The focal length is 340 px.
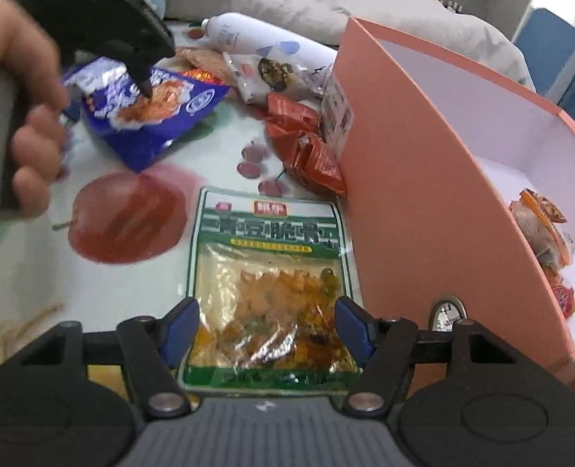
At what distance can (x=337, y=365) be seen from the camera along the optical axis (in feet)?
0.584

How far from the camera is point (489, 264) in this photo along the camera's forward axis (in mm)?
108

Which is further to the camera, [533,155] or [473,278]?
[533,155]

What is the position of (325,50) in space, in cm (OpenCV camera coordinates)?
(4.5, -20.6, 34.3)

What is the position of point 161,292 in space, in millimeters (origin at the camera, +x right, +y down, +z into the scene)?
(-71, 34, 183)

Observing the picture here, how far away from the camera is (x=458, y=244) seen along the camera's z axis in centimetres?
12.7

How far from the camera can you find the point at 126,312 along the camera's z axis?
0.553 feet

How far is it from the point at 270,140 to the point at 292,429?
0.273m

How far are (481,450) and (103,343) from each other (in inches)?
3.45

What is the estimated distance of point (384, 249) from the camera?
190mm

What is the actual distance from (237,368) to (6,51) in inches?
7.21

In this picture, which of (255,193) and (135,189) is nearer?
(135,189)

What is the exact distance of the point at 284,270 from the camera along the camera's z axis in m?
0.210

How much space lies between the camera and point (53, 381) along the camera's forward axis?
0.053 meters

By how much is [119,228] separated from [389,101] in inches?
7.41

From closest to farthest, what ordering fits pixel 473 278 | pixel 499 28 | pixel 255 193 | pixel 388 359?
pixel 388 359, pixel 473 278, pixel 255 193, pixel 499 28

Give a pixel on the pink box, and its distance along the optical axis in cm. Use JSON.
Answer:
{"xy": [422, 168], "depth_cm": 15.5}

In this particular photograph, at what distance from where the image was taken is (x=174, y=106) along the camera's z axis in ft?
0.884
